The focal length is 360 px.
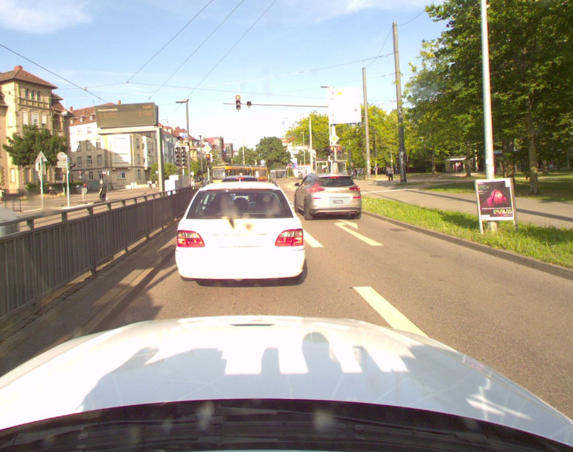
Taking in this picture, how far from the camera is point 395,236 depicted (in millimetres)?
9423

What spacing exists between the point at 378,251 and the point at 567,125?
14.5 meters

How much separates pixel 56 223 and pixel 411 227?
9030 millimetres

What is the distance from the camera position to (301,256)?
15.5 feet

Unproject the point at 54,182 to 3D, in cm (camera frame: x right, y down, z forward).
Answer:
(-3422, -609, 4914)

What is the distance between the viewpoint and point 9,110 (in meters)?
42.6

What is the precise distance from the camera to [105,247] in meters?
5.39

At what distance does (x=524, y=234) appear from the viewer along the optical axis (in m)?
8.20

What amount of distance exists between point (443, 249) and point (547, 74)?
501 inches

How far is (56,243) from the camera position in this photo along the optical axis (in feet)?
12.7

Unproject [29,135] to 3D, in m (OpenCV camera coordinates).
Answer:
(-29.57, -10.07, 37.30)

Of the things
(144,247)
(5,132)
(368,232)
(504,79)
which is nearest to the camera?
(144,247)

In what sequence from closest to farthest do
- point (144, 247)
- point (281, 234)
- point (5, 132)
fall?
point (281, 234) < point (144, 247) < point (5, 132)

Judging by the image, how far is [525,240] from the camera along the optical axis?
7.57 metres

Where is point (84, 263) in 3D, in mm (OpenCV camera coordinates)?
(-2699, 494, 4633)

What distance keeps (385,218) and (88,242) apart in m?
9.80

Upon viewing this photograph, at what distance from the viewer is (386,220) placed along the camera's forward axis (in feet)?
40.7

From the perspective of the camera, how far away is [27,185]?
4310 cm

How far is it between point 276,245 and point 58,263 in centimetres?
256

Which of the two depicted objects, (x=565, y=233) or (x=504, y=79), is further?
(x=504, y=79)

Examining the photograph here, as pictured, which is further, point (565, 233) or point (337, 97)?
point (337, 97)

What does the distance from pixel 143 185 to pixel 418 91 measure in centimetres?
5999

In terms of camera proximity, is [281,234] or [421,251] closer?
[281,234]
